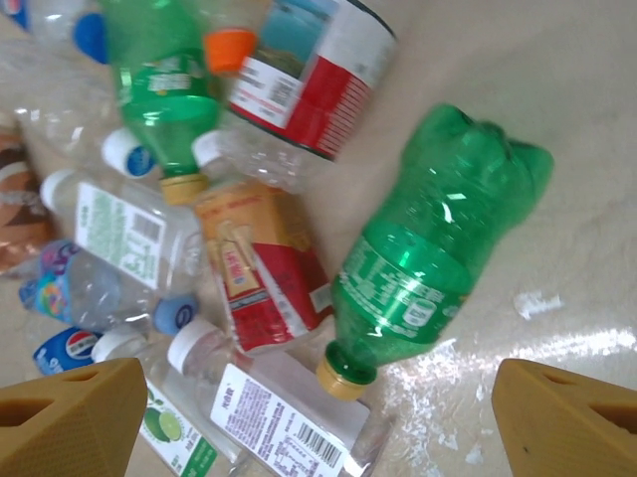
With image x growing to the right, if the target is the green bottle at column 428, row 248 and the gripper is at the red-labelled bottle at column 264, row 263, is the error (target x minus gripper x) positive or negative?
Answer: positive
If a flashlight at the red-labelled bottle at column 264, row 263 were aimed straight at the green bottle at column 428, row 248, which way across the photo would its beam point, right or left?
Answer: right
